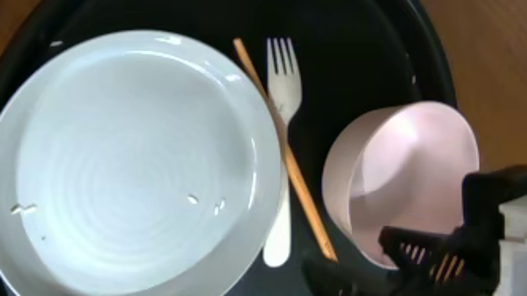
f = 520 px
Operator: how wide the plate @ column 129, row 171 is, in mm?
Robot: Approximately 187mm
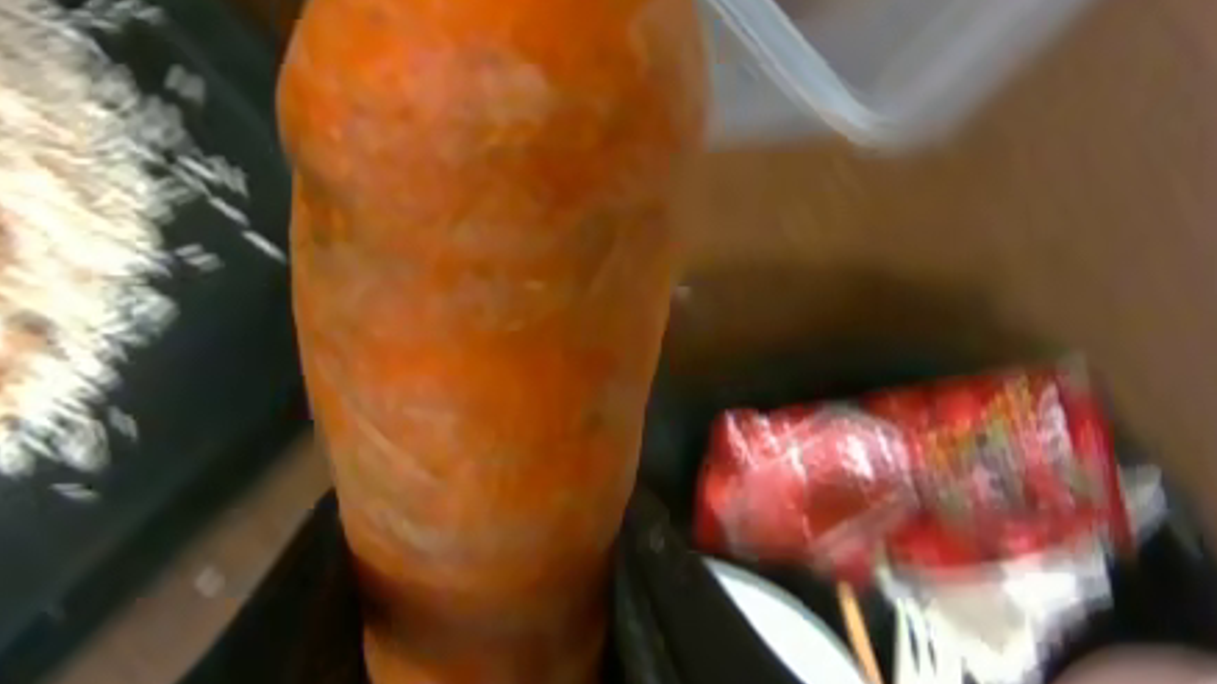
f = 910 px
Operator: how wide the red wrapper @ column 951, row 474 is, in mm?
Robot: Approximately 54mm
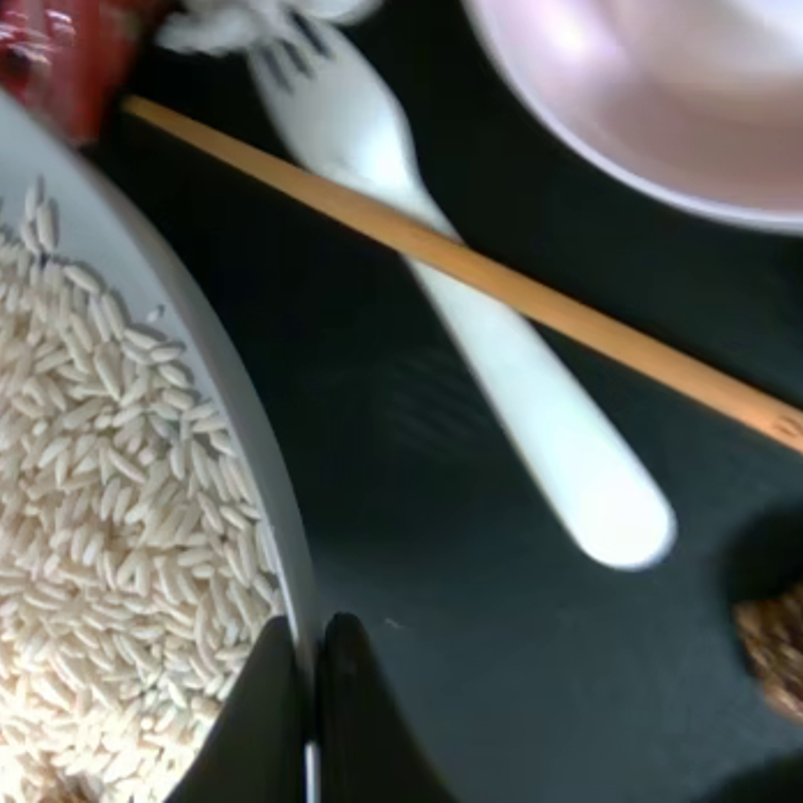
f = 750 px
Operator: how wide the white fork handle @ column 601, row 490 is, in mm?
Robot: Approximately 20mm
